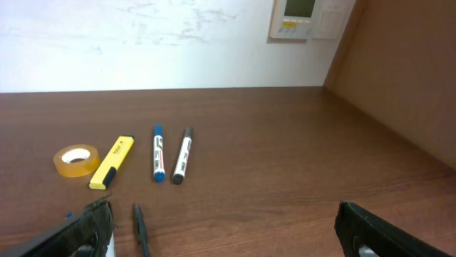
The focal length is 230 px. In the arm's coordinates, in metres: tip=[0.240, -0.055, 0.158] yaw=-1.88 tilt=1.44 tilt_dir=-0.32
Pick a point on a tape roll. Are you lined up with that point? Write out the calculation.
Tape roll: at (75, 160)
Where the gripper would land if lowered straight down: below the picture
Error right in the picture ≈ -0.215 m
Error up in the picture ≈ 0.203 m
Picture right, in the arm's axes = (cos(yaw), sin(yaw)) = (cos(-1.88), sin(-1.88)) = (-0.304, -0.953)
Picture up, in the arm's axes = (-sin(yaw), cos(yaw)) = (0.953, -0.304)
Move = error right × picture right + error up × picture up = -0.215 × (-0.304, -0.953) + 0.203 × (0.953, -0.304) = (0.259, 0.143) m
Target = tip + move = (0.240, -0.055) + (0.259, 0.143) = (0.499, 0.088) m
Distance to move = √(0.259² + 0.143²) = 0.296 m
Lined up (within 0.02 m)? 0.296 ≥ 0.02, so no
